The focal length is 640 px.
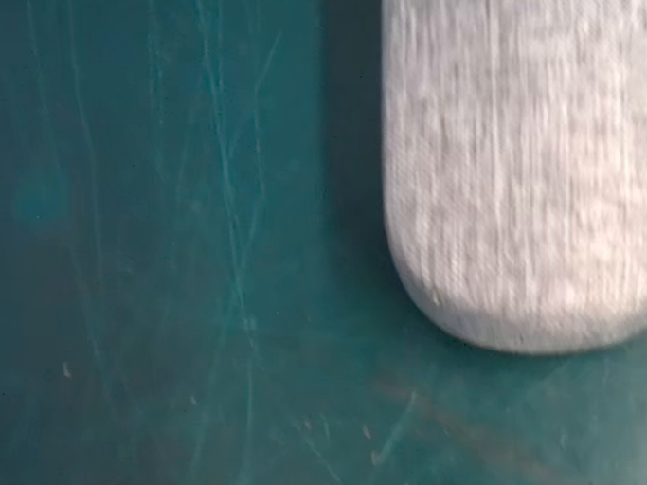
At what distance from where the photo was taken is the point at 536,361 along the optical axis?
123 mm

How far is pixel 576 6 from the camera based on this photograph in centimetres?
11.1

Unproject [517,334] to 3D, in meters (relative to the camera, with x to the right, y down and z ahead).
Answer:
(0.032, 0.014, 0.103)

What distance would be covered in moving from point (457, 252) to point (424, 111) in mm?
25

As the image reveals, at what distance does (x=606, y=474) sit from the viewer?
4.41 inches

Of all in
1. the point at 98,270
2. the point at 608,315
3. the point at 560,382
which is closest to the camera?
the point at 608,315

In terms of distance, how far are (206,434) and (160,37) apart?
0.085 meters

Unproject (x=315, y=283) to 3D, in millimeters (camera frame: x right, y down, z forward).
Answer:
(-1, 9, 141)

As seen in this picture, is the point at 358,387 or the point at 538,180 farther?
the point at 358,387

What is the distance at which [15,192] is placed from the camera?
0.541 feet

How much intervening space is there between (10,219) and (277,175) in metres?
0.057

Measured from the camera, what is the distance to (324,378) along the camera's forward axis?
0.133 m

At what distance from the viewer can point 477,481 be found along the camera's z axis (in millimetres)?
118

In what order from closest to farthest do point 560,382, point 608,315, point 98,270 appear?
point 608,315 → point 560,382 → point 98,270

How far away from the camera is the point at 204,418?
137mm

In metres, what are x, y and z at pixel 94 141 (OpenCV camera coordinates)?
(-0.046, -0.018, 0.165)

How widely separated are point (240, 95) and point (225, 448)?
0.240 ft

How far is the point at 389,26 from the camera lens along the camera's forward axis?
0.418 feet

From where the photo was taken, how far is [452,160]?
10.9 centimetres

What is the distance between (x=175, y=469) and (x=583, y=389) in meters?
0.084

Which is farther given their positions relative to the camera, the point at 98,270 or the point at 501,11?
the point at 98,270

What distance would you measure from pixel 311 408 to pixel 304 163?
5.1cm

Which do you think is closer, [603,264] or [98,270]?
[603,264]
